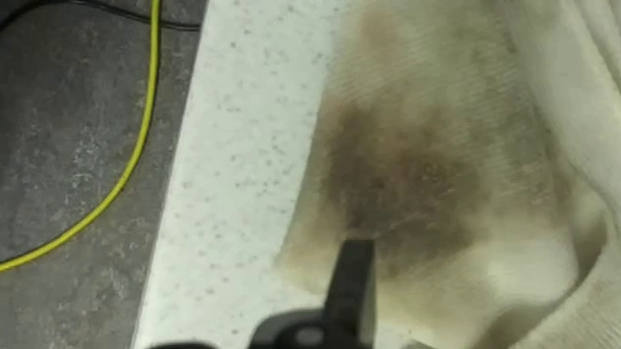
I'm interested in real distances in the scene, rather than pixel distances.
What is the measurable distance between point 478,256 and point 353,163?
2.07 inches

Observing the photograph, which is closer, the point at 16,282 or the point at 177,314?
the point at 177,314

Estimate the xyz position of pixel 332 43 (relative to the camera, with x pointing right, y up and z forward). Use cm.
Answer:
(0.8, 4.4, 24.2)

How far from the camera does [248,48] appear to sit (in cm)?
24.0

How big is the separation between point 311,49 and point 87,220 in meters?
0.94

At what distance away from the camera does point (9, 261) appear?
1.12 metres

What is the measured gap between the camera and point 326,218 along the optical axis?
227mm

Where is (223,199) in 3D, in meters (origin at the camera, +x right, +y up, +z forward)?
(-0.028, -0.008, 0.244)

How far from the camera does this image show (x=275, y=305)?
0.819 feet

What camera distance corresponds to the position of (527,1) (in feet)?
0.79

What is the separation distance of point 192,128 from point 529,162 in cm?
11.0

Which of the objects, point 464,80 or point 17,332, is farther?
point 17,332

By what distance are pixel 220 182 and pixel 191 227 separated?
0.02 metres

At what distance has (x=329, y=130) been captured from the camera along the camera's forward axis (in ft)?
0.75

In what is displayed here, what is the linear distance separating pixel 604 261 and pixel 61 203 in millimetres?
999

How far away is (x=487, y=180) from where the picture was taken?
0.23m

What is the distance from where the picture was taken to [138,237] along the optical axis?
112.9 cm

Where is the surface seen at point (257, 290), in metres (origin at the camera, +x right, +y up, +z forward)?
(-0.017, -0.039, 0.248)

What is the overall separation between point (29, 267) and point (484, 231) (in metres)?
1.01

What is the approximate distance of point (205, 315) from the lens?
24.8cm

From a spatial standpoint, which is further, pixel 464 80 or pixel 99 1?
pixel 99 1
